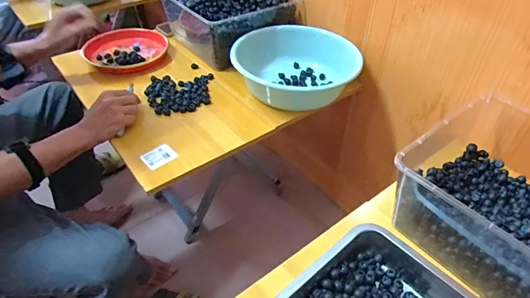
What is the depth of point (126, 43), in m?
0.995
